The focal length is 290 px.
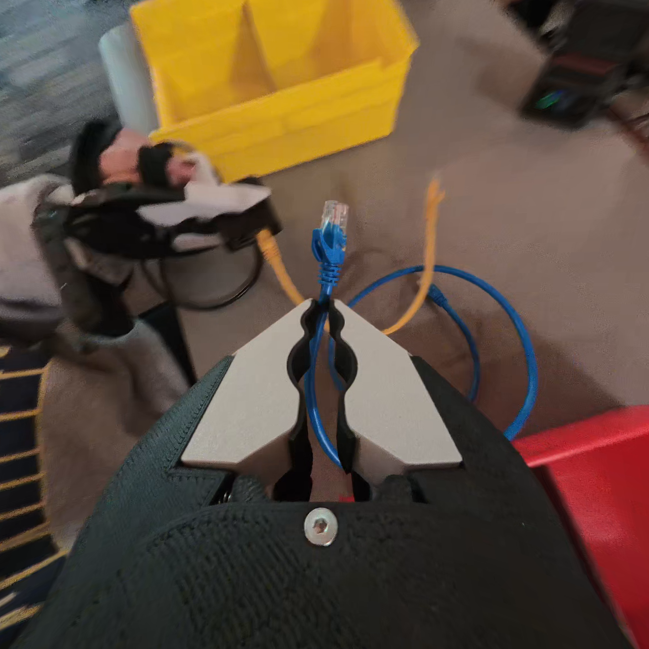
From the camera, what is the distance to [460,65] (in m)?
0.403

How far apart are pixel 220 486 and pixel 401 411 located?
4.7cm

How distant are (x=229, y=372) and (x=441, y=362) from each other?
265mm

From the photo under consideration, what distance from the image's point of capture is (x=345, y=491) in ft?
0.926

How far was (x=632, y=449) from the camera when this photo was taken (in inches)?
10.33

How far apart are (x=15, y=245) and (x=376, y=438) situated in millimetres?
395

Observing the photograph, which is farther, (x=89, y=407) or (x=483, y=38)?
(x=483, y=38)

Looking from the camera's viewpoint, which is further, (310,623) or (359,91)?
(359,91)

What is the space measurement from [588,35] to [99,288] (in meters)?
0.557

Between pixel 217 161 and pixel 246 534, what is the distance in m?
0.388

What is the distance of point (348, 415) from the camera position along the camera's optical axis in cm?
7.5

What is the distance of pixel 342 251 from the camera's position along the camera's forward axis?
0.464ft

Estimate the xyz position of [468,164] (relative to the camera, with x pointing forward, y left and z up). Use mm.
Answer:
(361, -180, 199)

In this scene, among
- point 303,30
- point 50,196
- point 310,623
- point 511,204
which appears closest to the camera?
point 310,623

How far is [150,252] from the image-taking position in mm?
278

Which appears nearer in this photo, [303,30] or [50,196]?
[50,196]

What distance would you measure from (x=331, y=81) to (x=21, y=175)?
6.133 feet

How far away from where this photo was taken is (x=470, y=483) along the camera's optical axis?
60 mm

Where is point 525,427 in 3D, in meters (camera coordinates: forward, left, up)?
(0.278, -0.196, -0.100)

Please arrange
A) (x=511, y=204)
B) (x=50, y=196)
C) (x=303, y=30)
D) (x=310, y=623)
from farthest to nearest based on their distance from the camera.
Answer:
(x=303, y=30) → (x=511, y=204) → (x=50, y=196) → (x=310, y=623)

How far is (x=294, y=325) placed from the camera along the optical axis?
0.368 ft

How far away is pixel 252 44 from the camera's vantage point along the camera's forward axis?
0.396m

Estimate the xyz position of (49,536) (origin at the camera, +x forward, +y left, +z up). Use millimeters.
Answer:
(247, 238, -184)
